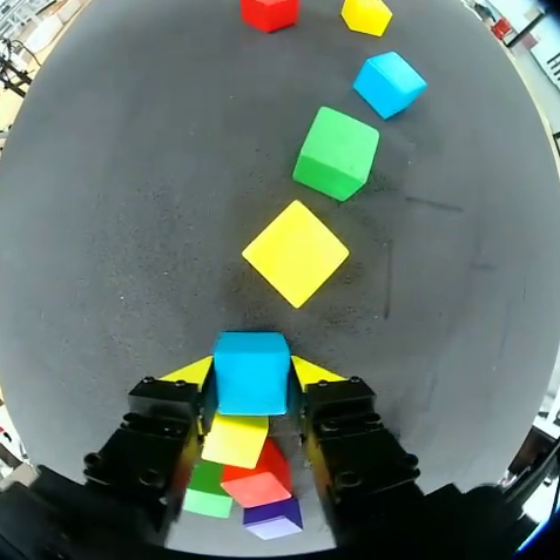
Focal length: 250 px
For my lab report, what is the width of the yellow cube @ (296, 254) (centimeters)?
2.9 cm.
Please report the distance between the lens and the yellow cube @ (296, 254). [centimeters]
9.0 cm.
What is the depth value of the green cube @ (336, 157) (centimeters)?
9.0 cm.
